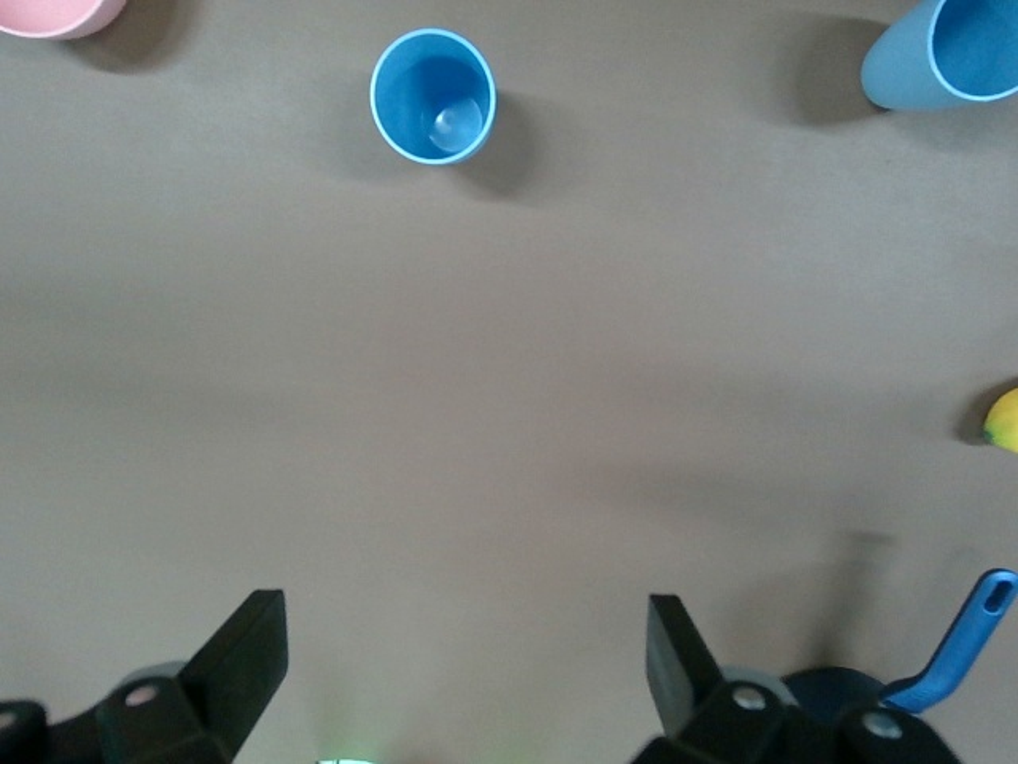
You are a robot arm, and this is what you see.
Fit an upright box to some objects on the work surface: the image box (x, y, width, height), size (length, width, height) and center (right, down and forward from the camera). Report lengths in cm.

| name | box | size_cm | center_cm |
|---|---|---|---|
| blue cup | [371, 29, 125, 137] | [7.6, 7.0, 9.8] | [-4.8, -19.6, 43.5] |

